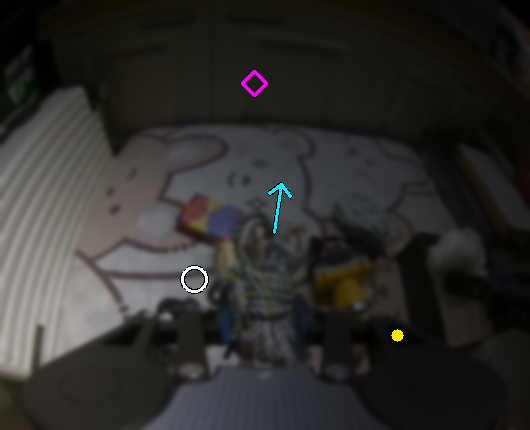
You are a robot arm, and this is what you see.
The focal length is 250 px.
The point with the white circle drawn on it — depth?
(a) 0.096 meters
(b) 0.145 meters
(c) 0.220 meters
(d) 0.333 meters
(d)
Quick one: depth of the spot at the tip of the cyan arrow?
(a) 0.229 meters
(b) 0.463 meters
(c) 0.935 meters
(b)
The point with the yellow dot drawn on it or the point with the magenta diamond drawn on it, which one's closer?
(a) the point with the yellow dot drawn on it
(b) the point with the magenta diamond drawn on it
(a)
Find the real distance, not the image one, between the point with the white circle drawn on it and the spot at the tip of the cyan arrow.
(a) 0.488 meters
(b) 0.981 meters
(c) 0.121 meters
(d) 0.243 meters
(d)
